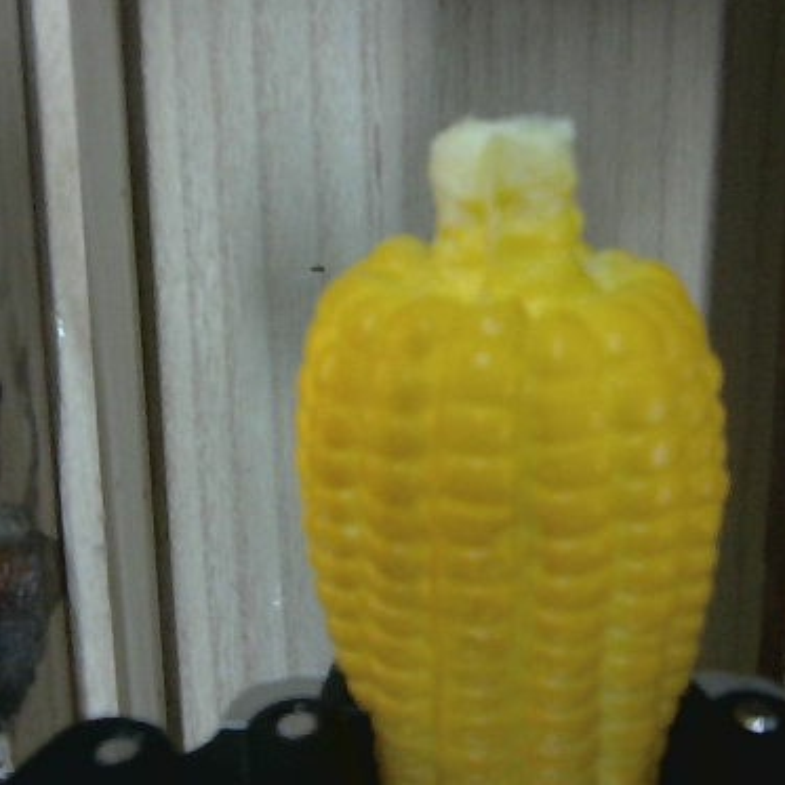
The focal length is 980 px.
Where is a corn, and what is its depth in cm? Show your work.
Location: (512, 417)
Endpoints: (299, 451), (722, 451)
Size in the image = 722 - 299 = 423 px
True size ~ 4.6 cm
Distance = focal length * true size / size in the image = 980 * 4.6 / 423 = 10.7 cm
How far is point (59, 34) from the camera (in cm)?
17.7
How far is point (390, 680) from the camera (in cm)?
10.8
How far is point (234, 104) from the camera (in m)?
0.22
